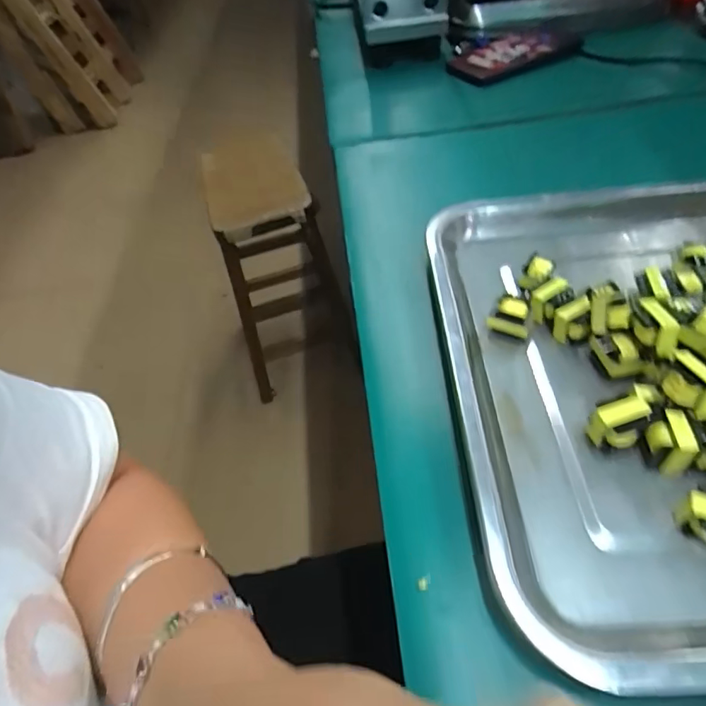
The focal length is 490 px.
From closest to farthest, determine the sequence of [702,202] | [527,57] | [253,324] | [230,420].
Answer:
[702,202], [527,57], [253,324], [230,420]

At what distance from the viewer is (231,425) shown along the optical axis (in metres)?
1.36

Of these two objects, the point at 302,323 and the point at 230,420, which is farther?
the point at 230,420

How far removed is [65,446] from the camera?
0.860 feet

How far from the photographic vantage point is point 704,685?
173 mm

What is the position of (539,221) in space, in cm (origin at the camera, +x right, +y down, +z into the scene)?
(13.8, -9.8, 35.5)

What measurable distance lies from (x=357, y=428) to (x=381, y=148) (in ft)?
3.14

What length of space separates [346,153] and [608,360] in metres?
0.31

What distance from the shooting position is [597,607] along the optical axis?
0.21m

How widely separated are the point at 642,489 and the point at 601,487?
1.8 centimetres

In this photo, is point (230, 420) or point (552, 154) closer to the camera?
point (552, 154)

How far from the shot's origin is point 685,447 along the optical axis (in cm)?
21.9

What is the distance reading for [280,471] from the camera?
1.36 metres

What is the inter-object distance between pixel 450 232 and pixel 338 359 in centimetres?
94.5

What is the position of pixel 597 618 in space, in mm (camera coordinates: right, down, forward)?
(97, 104, 203)

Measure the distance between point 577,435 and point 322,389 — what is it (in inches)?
42.25

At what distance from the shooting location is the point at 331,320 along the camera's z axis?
1.24 m

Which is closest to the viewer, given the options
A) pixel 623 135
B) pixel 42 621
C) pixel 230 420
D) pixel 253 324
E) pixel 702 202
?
pixel 42 621

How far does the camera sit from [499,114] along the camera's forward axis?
0.48 meters

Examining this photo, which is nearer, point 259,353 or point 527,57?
point 527,57

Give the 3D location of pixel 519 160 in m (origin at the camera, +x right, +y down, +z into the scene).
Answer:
(0.171, -0.200, 0.491)

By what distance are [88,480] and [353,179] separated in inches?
12.62

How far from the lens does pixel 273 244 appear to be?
52.73 inches
